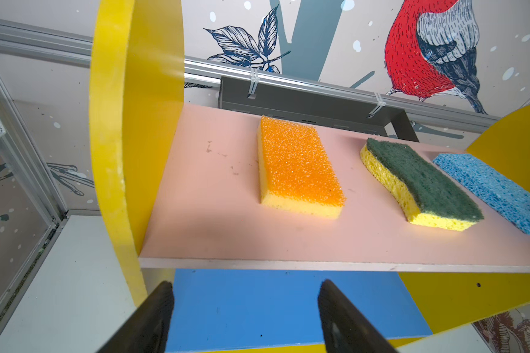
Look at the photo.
Query: If the goal is to get the scourer at [435, 203] farther from the photo's vertical midline, should I tap its right or left side?
Result: left
Query: Does a rightward nudge carry the scourer at [435, 203] toward the centre or away from the centre of the image?
Result: away from the centre
